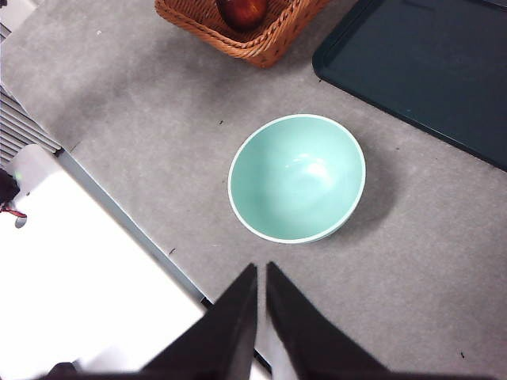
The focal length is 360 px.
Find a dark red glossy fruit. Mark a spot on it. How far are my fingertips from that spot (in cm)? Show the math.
Where the fingertips would meet: pixel (262, 274), depth ≈ 12.3 cm
Dark red glossy fruit: pixel (243, 15), depth ≈ 42.3 cm
Ahead = object depth - fingertip depth = 42.3 - 12.3 = 30.0 cm
Right of the fingertips ≈ -2.0 cm
Down from the fingertips ≈ -23.5 cm
Total distance = √(ahead² + right² + down²) = √(30.0² + (-2.0)² + (-23.5)²) = 38.2 cm
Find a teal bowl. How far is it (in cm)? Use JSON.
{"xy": [298, 172], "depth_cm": 36.1}
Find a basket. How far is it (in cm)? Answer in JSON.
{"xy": [261, 47], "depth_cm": 36.6}
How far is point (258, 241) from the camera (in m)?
0.354
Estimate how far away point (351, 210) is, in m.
0.292
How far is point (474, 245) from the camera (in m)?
0.293
